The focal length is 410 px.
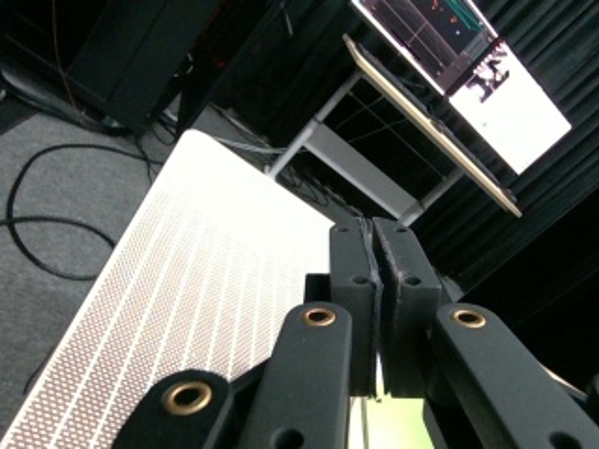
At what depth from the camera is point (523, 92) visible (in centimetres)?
182.9

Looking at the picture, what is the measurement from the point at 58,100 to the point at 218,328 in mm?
1437

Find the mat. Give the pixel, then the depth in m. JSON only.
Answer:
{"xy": [197, 281], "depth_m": 0.253}

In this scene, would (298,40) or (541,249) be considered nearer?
(541,249)

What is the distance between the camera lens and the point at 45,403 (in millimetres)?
157

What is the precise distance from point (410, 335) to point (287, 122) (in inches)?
89.96

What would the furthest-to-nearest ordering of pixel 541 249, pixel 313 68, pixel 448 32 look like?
pixel 313 68
pixel 448 32
pixel 541 249

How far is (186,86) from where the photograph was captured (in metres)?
1.752

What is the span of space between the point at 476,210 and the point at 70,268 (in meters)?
2.227

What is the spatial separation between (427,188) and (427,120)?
74.4cm

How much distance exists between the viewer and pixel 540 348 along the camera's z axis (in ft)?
5.291

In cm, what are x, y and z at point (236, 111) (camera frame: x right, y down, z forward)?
(-34.1, -62.5, 227.3)

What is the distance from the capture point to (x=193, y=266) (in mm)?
260

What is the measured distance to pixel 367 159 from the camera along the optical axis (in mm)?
2262

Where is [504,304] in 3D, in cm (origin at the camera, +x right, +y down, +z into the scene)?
(86.6, 33.6, 164.9)

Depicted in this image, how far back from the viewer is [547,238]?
149.1 centimetres

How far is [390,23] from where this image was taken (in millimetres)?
1679

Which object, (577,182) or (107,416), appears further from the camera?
(577,182)
